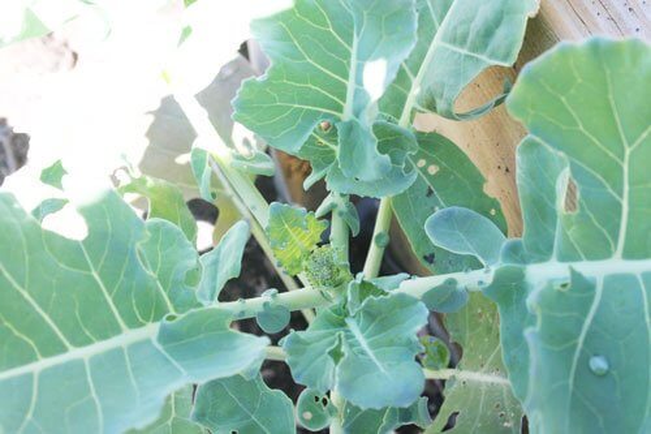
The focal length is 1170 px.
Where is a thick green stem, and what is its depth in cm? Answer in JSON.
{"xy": [237, 184], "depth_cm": 83.5}
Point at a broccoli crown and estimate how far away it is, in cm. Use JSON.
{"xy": [327, 267], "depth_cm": 72.4}
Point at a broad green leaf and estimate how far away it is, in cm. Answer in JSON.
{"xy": [362, 352], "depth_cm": 65.4}
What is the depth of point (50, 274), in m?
0.62
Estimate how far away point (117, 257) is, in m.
0.64
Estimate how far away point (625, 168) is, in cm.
59.3
